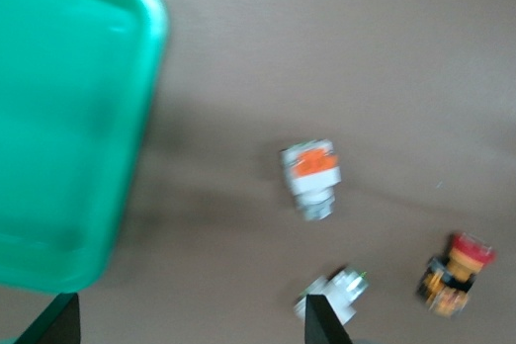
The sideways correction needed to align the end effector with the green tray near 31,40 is 13.4 centimetres to the left.
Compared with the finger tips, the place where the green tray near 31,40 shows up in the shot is higher.
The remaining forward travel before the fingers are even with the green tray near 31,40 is 14.2 centimetres.
